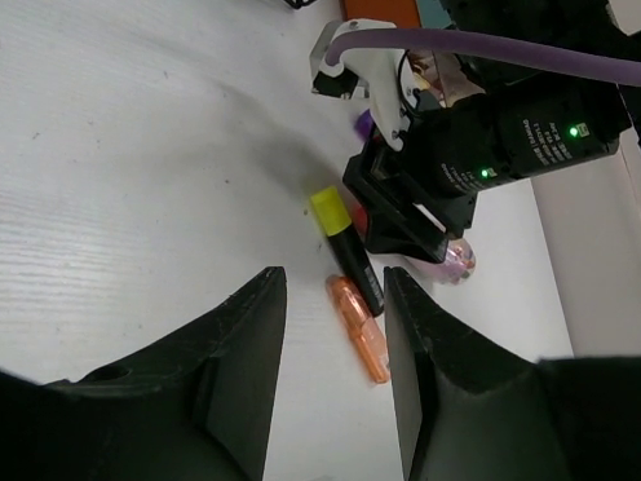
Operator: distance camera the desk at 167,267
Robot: 27.4 centimeters
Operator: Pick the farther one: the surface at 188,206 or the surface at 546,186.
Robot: The surface at 546,186
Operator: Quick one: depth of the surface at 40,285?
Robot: 22.6 centimeters
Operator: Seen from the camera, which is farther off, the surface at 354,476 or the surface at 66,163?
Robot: The surface at 354,476
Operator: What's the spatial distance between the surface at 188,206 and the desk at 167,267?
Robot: 3.9 centimeters
